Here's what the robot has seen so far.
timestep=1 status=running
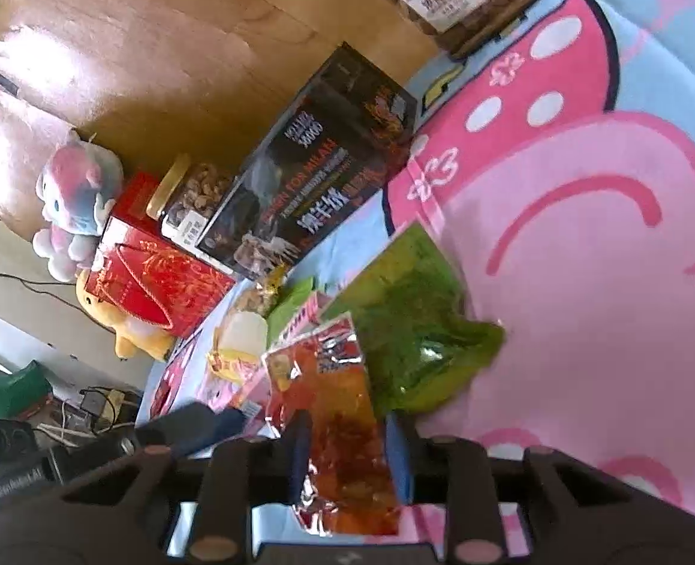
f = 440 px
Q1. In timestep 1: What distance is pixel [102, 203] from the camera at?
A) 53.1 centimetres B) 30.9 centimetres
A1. A

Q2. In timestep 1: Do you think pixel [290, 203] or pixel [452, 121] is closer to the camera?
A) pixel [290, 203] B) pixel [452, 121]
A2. B

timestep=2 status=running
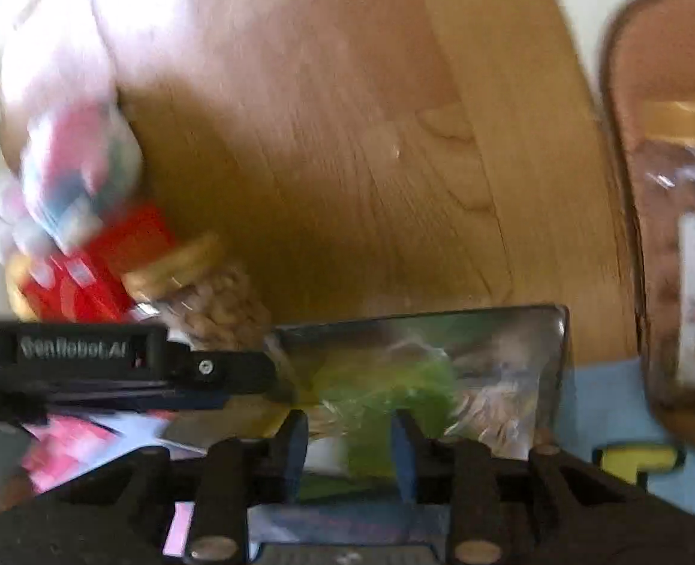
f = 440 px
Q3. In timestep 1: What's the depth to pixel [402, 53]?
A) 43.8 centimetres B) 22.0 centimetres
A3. A

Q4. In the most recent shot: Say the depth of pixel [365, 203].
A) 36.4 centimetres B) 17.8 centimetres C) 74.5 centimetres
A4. A

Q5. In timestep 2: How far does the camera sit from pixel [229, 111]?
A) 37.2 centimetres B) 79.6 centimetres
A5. A

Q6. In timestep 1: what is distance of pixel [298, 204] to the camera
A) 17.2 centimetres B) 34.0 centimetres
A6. B

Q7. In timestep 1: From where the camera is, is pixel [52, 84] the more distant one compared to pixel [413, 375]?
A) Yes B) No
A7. A

